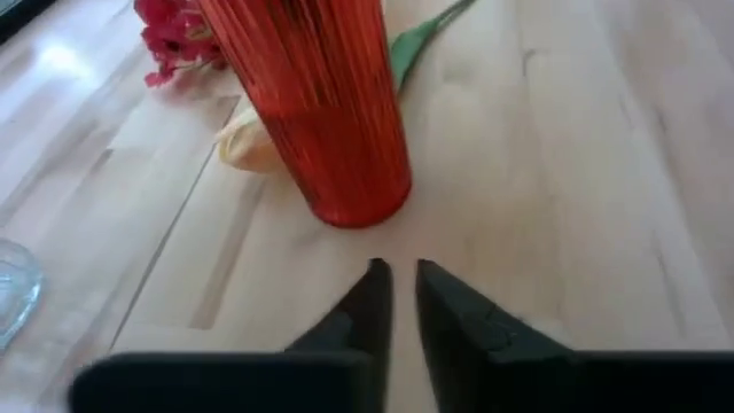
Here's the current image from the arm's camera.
Operator: Seen from the camera, which is farther off, the point at 603,43 or the red vase at 315,103? Use a full sentence.
Robot: As for the point at 603,43 and the red vase at 315,103, the farther away is the point at 603,43.
Operator: how far away is the point at 122,107 from the camera in this shot
Use a full sentence.
Robot: From where the picture was taken, the point at 122,107 is about 10.7 inches away.
Operator: How much distance lies between the point at 478,246 and the red vase at 315,103, point to point? Use a full sentence.
Robot: In the real scene, the point at 478,246 and the red vase at 315,103 are separated by 3.2 inches, point to point.
Operator: In this picture, how far from the camera is the point at 474,297? Use a full sentence.
Robot: Measured from the camera, the point at 474,297 is 3.1 inches away.
Operator: What is the depth value of the point at 537,152? Use a full sentence.
Robot: From where the picture was taken, the point at 537,152 is about 6.5 inches away.
Operator: What distance is the point at 478,246 from the camera at? Use a full sentence.
Robot: From the viewpoint of this photo, the point at 478,246 is 5.7 inches away.
Operator: Next: the point at 184,139 or the point at 431,185, which is closer to the camera? Use a full sentence.
Robot: Between the point at 184,139 and the point at 431,185, the lens is nearest to the point at 431,185.
